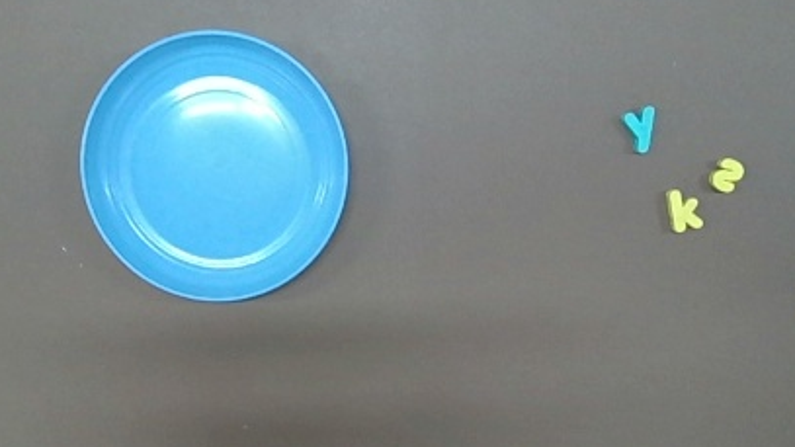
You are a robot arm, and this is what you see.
| the blue plate width across | 199 millimeters |
| the blue plate depth estimate | 574 millimeters |
